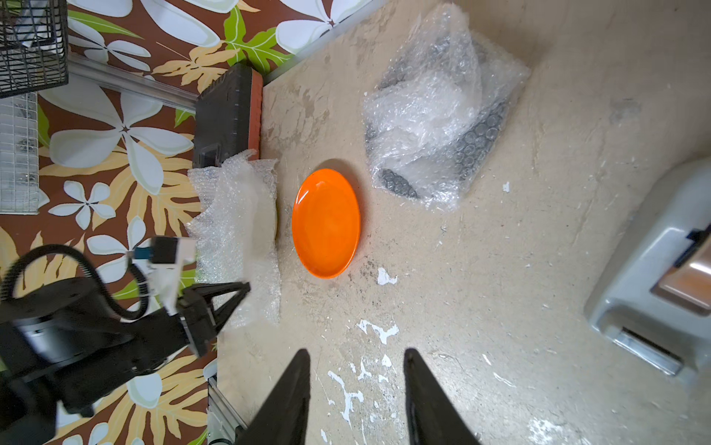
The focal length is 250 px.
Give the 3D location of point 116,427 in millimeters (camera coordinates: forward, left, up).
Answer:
(582, 555, -448)

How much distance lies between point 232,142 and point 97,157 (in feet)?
1.097

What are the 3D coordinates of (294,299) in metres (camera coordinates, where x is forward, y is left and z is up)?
(0.445, 0.104, -0.129)

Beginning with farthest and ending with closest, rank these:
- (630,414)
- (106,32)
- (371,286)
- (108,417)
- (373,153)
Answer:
(108,417) > (106,32) > (371,286) > (373,153) > (630,414)

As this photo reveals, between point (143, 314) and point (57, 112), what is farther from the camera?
point (57, 112)

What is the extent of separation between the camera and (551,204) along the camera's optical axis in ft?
0.672

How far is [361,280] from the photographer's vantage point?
34.0 cm

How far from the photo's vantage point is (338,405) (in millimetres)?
370

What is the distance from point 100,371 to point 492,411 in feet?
1.295

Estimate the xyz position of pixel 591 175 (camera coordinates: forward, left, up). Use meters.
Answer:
(0.189, -0.181, 0.033)

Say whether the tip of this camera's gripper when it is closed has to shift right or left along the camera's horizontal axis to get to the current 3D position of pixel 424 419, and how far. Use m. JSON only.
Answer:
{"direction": "right", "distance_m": 0.019}

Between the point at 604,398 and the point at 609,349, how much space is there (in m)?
0.035

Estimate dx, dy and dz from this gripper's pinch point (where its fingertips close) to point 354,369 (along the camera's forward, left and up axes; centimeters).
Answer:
(25.3, -0.2, -14.1)

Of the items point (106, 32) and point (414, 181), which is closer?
point (414, 181)

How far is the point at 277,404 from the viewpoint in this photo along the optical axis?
0.068 meters

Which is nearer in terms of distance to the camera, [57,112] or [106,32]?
[106,32]

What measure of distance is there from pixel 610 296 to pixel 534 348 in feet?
0.248

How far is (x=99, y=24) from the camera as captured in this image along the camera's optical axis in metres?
0.425

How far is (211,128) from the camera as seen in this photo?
0.571 meters

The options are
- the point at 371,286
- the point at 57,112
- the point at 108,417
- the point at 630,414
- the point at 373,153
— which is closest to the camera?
the point at 630,414

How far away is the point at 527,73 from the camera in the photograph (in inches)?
8.06

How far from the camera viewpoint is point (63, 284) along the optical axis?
0.252 meters

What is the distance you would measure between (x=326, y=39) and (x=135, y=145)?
53.2 centimetres

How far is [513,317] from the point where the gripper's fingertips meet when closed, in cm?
19.2

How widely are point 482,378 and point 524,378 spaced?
0.036 metres

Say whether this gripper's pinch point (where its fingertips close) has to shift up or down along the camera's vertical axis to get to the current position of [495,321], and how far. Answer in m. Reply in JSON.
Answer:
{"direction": "down", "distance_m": 0.036}

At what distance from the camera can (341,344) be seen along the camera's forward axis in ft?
1.205
